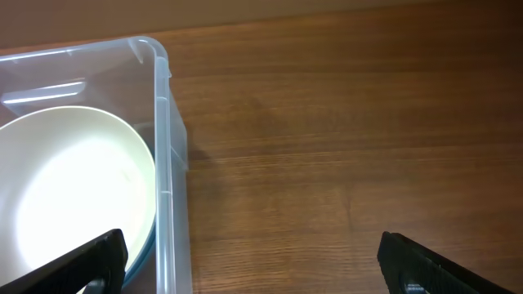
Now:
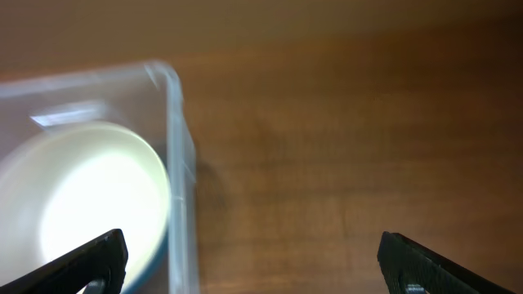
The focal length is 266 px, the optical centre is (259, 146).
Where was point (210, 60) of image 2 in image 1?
[203, 36]
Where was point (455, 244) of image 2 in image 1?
[467, 238]
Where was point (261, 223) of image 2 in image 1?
[259, 214]
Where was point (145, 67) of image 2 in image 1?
[129, 41]
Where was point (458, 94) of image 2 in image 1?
[472, 75]
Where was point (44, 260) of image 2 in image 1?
[19, 256]
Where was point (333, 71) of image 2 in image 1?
[338, 49]
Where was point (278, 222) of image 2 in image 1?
[277, 213]
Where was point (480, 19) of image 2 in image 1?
out of view
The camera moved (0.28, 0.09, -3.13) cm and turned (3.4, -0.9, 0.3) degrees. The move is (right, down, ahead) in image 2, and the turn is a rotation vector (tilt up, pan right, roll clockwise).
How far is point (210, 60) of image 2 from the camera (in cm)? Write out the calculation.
Match in image 1: (203, 36)
Lens distortion: small
With the camera's turn undone = (203, 36) rotated by (-3.4, 0.9, -0.3) degrees = (208, 55)
Shift in y = 55 - 60 = -5 px, too small to triangulate
Estimated depth ≈ 46.6 cm
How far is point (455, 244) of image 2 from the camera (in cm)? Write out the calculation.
Match in image 1: (467, 238)
Lens distortion: small
With the camera's turn undone = (467, 238) rotated by (-3.4, 0.9, -0.3) degrees = (479, 256)
Shift in x = 479 - 455 = 24 px
Pixels from centre = 479 - 259 = 220 px
Depth = (focal length × move right - pixels from centre × move ahead) / shift = (266 × 0.28 - 220 × (-3.13)) / 24 = (74.48 - (-688.6)) / 24 = 763.08 / 24 = 31.8 cm
